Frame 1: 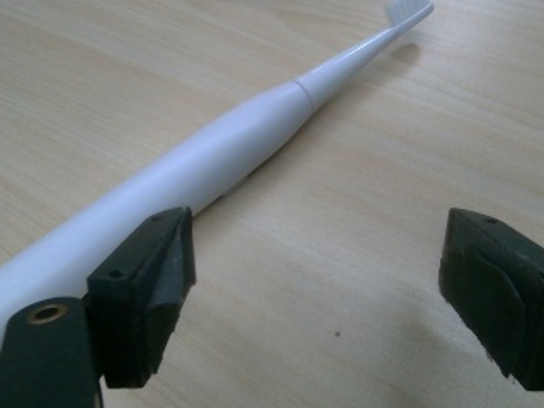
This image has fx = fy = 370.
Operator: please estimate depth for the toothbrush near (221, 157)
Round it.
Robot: Approximately 14 cm
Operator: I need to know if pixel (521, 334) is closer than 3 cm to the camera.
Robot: Nope
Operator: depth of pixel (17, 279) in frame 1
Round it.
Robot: Approximately 12 cm
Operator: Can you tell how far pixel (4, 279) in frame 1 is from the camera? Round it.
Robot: Approximately 12 cm
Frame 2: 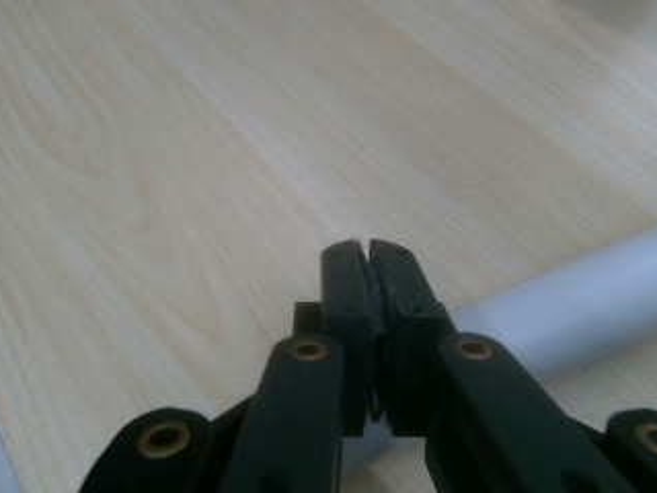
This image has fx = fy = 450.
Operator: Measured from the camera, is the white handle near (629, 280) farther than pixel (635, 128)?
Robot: Nope
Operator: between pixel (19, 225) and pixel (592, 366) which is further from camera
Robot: Pixel (19, 225)
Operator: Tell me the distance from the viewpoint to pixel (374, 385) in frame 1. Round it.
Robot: Approximately 11 cm
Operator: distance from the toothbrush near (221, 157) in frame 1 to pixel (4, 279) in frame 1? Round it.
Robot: Approximately 8 cm
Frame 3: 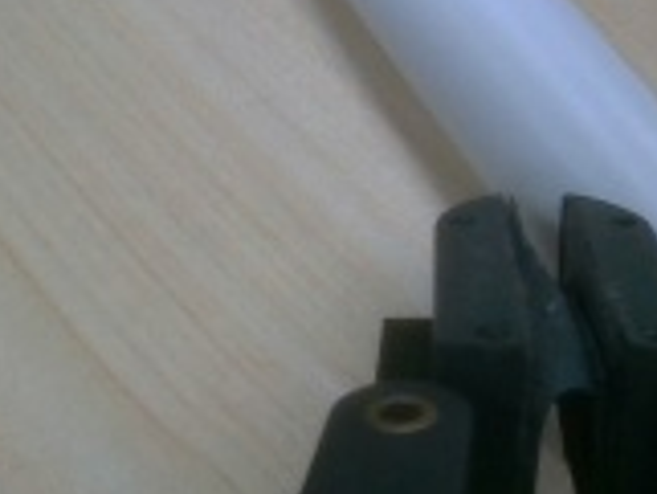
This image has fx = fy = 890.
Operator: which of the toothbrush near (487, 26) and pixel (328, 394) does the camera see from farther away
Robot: Pixel (328, 394)
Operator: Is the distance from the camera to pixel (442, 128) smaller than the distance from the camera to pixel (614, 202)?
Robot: Nope
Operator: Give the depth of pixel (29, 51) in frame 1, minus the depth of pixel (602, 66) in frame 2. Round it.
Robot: 4 cm
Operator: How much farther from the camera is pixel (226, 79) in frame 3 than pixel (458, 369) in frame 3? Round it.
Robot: Approximately 7 cm
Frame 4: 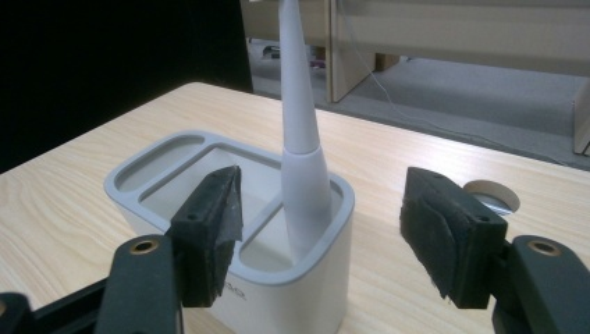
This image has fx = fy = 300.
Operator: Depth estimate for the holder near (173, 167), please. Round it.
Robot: Approximately 19 cm
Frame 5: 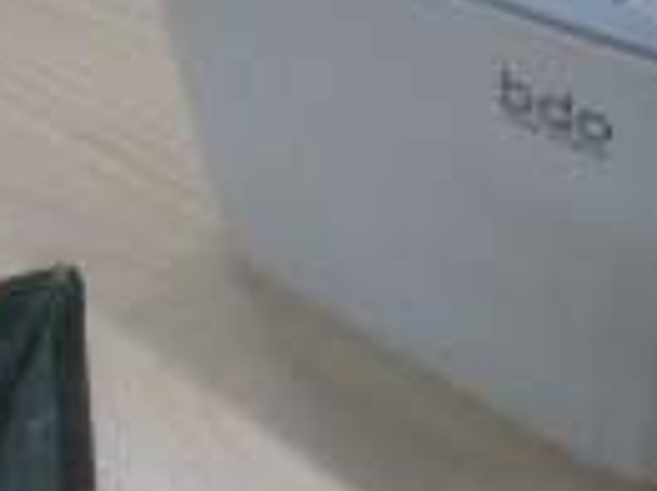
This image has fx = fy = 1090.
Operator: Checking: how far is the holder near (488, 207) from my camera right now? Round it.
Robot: Approximately 19 cm
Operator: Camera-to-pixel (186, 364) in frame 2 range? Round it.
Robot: Approximately 13 cm
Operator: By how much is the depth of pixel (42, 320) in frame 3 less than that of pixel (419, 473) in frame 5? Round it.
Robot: 10 cm
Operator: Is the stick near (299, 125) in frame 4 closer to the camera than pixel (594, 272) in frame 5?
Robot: Yep
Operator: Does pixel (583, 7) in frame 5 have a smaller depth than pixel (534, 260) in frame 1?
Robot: Nope
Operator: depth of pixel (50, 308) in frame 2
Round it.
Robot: Approximately 14 cm
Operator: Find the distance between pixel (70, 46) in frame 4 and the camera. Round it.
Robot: Approximately 80 cm
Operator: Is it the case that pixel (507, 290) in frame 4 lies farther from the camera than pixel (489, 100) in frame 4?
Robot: Nope
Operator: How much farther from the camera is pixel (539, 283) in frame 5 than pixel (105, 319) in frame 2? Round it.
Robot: 6 cm
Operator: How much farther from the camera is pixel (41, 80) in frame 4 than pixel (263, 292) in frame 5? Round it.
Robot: 49 cm
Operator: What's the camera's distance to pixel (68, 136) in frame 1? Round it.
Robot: Approximately 18 cm
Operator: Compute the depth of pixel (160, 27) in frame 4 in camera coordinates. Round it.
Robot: Approximately 98 cm
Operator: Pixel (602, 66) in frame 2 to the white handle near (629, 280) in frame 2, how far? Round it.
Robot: Approximately 10 cm
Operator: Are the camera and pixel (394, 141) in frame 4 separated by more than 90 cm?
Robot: Nope
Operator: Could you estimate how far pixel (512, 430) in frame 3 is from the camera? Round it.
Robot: Approximately 7 cm
